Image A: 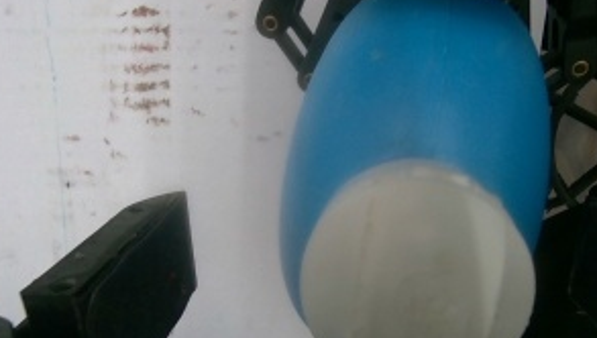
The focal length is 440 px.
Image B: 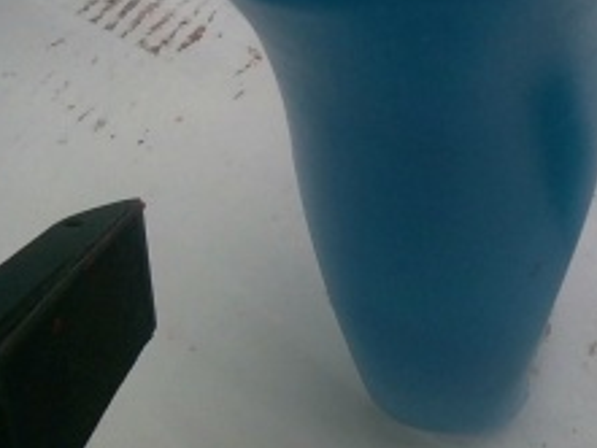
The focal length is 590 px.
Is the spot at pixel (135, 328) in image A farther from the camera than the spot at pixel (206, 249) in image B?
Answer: No
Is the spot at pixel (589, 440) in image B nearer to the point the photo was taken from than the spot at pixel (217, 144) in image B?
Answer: Yes
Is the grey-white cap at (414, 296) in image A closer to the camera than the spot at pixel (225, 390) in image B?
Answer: Yes
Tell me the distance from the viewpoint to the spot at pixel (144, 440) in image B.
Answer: 8.8 in
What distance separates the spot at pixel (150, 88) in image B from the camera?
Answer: 11.8 in
